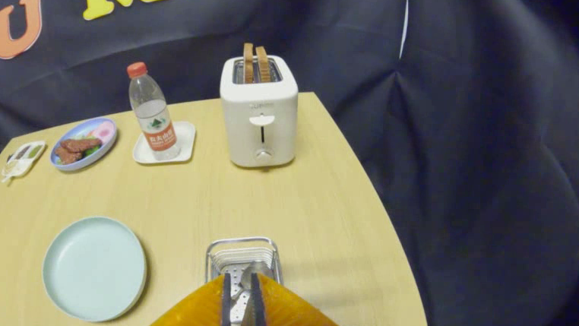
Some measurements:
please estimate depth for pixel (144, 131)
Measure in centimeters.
39.9 cm
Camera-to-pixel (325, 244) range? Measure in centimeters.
34.7 cm
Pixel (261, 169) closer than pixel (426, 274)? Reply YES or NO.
YES
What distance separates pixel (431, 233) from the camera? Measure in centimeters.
70.3 cm
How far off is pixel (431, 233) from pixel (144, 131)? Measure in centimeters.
89.6 cm
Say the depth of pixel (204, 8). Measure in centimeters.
55.3 cm
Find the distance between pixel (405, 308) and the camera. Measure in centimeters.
26.0 cm
